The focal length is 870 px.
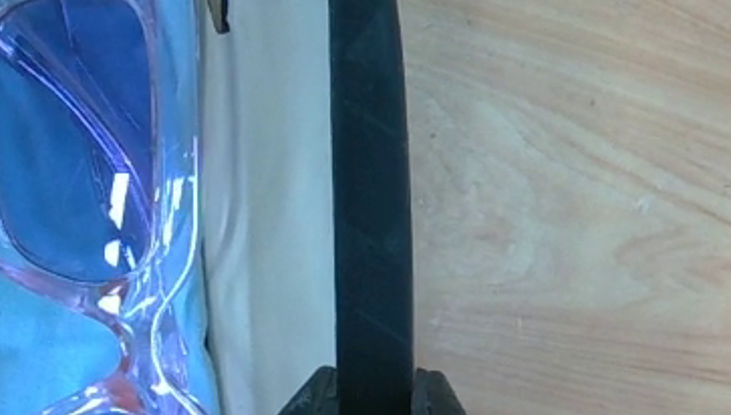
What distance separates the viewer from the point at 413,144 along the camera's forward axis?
0.632 feet

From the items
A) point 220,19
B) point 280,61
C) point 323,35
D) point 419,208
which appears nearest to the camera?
point 323,35

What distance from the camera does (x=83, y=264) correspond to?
0.163m

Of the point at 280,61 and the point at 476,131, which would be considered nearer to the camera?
the point at 280,61

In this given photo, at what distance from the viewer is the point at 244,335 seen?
0.168 m

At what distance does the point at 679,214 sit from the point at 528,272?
0.039 metres

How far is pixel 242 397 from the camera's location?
0.561 feet

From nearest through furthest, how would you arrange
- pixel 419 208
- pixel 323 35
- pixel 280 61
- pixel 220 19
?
pixel 323 35, pixel 280 61, pixel 220 19, pixel 419 208

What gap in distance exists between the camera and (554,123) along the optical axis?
195 millimetres

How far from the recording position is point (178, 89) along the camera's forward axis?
162 millimetres

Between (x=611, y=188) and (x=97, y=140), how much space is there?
112 millimetres

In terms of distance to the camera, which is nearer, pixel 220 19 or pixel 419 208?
pixel 220 19

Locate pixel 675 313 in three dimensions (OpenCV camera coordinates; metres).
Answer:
(0.075, 0.026, 0.205)

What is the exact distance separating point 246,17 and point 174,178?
0.032 metres

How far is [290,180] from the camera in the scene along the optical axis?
0.151m

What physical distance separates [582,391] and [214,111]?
110 mm

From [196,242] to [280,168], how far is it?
2.5 centimetres

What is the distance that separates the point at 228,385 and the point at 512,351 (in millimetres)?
69

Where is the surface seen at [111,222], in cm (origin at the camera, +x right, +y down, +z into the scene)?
(-4.6, 0.3, 16.3)

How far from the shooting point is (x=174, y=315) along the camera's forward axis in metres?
0.167

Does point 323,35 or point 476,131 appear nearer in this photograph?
point 323,35

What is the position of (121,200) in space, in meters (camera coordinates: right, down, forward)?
(-0.044, -0.001, 0.162)

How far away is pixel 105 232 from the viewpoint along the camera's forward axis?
6.40 inches
